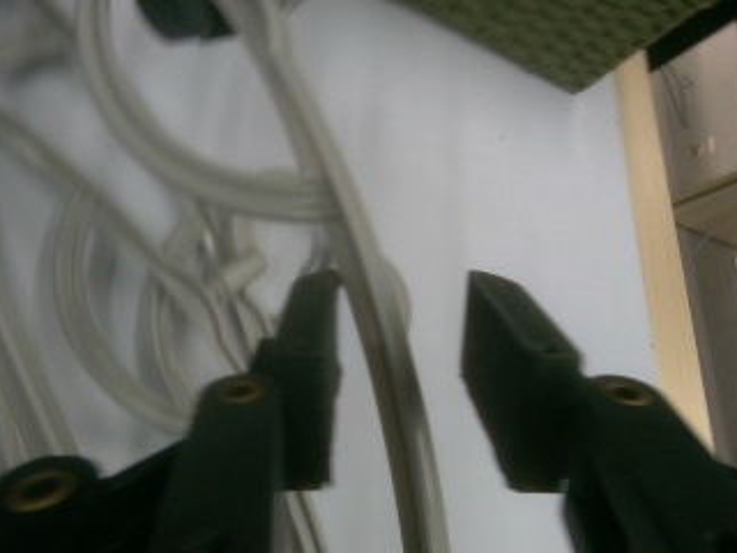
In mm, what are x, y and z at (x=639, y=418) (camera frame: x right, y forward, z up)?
(35, 66, -18)

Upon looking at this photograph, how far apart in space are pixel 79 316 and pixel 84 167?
6.7cm

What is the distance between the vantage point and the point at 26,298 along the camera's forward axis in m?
0.19

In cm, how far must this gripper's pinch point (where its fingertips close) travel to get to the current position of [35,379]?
15.3

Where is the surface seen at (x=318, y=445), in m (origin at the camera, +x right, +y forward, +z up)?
(-0.007, 0.075, -0.025)

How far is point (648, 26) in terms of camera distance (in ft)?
1.19

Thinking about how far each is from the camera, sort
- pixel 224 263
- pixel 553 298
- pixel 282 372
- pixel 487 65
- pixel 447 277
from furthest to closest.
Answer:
pixel 487 65, pixel 553 298, pixel 447 277, pixel 224 263, pixel 282 372

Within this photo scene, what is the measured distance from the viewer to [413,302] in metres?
0.28

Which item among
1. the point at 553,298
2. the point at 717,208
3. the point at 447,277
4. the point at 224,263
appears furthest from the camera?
the point at 717,208

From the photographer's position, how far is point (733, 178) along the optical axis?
5.103ft

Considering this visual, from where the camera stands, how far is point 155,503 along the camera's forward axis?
0.198ft

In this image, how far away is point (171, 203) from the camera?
0.23m

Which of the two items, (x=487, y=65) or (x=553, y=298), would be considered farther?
(x=487, y=65)

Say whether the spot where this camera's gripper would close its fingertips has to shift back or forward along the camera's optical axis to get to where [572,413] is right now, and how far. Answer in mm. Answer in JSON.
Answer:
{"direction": "back", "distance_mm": 41}

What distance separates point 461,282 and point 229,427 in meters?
0.25

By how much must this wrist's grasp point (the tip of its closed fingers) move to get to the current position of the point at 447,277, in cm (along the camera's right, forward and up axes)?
(4.1, 18.4, 0.8)

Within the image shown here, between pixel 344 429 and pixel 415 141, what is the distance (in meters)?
0.18

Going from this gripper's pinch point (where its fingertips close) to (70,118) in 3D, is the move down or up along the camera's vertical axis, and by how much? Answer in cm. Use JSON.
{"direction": "up", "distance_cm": 7.9}

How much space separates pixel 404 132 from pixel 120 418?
224 mm

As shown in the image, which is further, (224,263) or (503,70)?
(503,70)

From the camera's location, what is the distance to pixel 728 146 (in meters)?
1.85

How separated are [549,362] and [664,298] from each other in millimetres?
402

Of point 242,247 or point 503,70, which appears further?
point 503,70

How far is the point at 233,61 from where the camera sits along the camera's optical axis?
26.7 cm

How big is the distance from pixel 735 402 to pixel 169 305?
1915 mm

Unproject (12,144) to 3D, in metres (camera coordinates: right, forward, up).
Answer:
(-0.148, 0.203, 0.055)

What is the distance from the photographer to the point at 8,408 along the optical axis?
0.18 m
